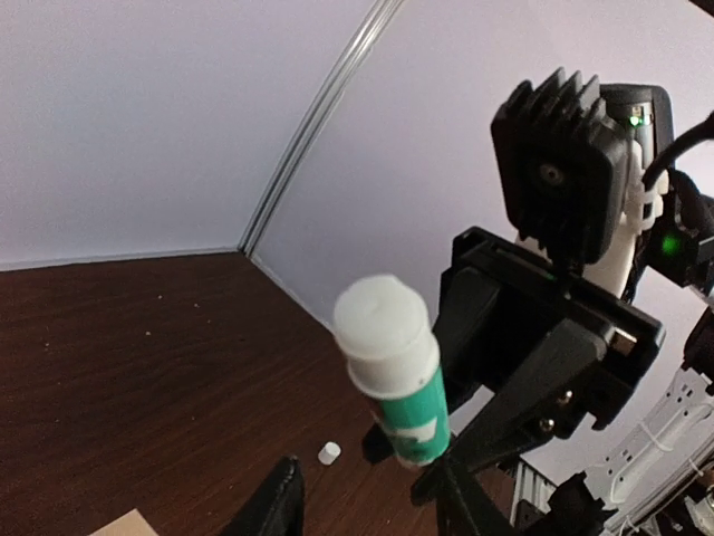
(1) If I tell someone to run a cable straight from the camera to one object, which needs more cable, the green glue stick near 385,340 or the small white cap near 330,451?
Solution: the small white cap
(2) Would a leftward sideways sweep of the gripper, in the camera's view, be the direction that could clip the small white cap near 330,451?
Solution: yes
